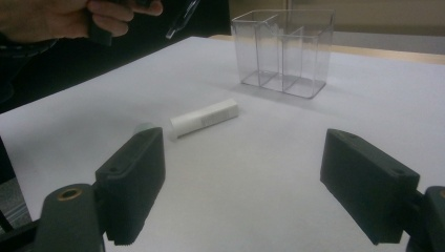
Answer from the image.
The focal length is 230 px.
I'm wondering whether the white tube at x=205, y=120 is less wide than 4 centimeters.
Yep
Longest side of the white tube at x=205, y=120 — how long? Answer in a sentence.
My estimate is 8.9 centimeters.
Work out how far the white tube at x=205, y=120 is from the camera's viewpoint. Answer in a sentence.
It's about 28.9 centimeters away.
